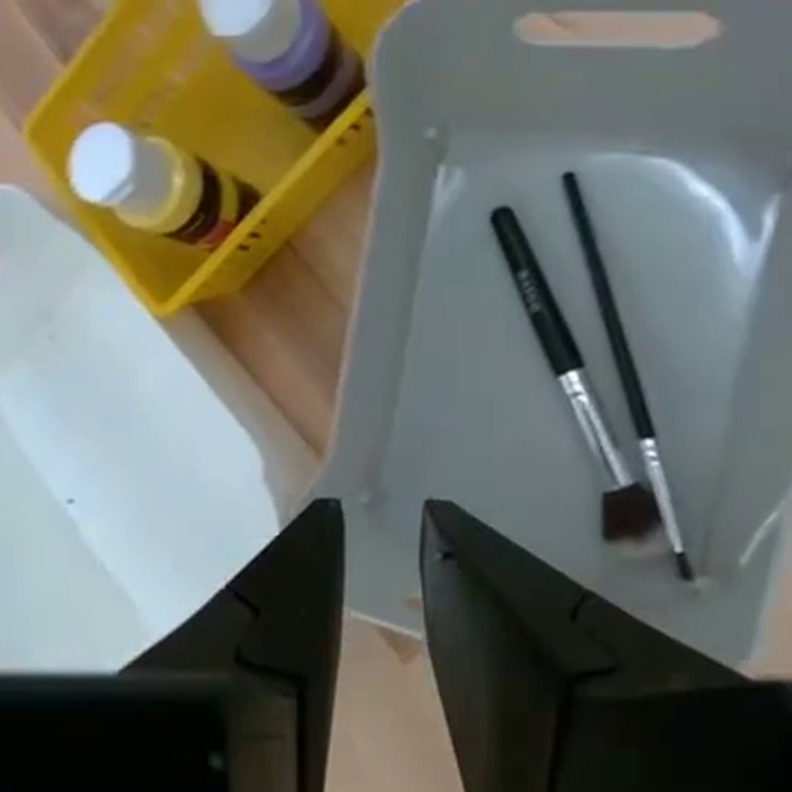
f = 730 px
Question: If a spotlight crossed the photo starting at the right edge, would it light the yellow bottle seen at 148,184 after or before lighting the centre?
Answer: after

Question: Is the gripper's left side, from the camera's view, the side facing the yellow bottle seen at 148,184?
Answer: yes

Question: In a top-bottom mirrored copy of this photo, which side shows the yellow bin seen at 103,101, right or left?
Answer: left

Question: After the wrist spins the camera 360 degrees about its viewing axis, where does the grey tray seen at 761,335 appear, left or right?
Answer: right

